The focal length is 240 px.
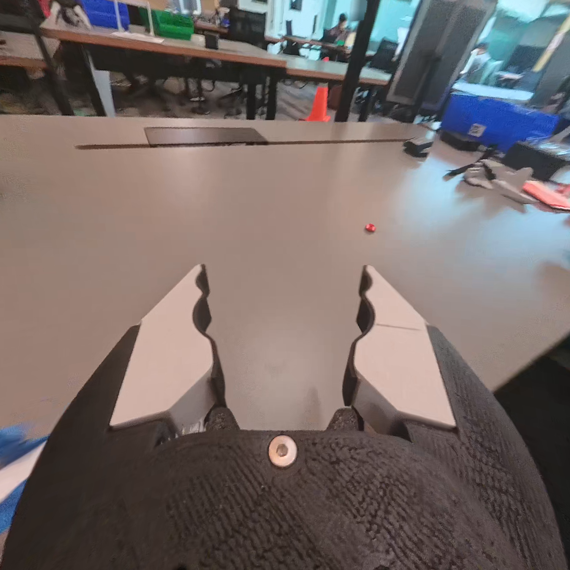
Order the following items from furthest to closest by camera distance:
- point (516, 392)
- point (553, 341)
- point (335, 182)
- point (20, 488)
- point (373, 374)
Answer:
point (335, 182) > point (553, 341) > point (516, 392) > point (20, 488) > point (373, 374)

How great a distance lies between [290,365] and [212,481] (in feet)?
0.538

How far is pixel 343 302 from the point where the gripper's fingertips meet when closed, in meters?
0.131

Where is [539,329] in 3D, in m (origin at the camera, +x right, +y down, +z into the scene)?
(0.289, 0.051, 0.271)

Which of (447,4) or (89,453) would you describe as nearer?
(89,453)

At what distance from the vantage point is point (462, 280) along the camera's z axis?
1.035 feet

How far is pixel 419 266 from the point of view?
32.5 cm

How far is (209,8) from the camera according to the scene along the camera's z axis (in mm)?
3217

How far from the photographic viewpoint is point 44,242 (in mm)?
260

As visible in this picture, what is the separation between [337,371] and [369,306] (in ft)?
0.420

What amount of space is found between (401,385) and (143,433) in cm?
6.7

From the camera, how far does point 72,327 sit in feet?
0.661

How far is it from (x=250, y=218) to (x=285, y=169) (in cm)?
19.6

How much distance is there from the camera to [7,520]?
4.67 inches

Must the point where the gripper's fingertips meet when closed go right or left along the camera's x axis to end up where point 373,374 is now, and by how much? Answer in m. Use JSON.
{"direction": "right", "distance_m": 0.026}

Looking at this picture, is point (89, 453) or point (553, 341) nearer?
point (89, 453)

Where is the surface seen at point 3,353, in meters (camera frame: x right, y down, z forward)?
(-0.212, 0.052, 0.180)

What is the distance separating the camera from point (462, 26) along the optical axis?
813 mm

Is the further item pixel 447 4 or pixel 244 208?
pixel 447 4

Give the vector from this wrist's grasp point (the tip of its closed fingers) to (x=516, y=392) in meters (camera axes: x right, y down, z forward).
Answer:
(0.234, 0.122, 0.088)

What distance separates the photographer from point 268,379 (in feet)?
0.639

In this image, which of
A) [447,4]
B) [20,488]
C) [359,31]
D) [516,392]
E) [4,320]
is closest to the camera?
[20,488]

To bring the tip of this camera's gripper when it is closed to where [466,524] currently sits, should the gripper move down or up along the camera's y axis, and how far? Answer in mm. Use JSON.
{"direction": "down", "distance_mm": 54}

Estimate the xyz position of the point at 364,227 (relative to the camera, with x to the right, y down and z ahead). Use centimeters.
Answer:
(12.4, -9.0, 37.3)

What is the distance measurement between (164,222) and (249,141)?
355 mm

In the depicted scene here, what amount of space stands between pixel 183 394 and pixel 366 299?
0.250 feet

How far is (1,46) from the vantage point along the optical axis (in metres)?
1.132
